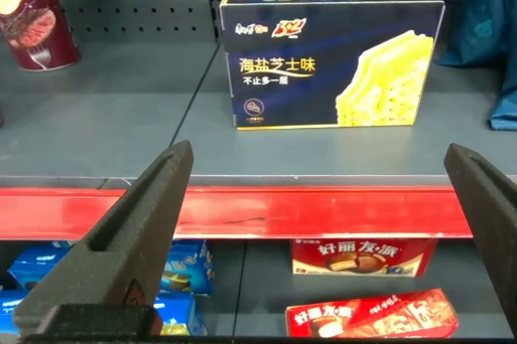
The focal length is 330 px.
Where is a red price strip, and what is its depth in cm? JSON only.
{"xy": [309, 212], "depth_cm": 24.3}
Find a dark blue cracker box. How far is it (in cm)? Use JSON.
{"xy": [332, 63], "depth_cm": 25.3}
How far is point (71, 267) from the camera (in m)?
0.069
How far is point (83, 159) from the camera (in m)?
0.258
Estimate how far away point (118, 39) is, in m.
0.455
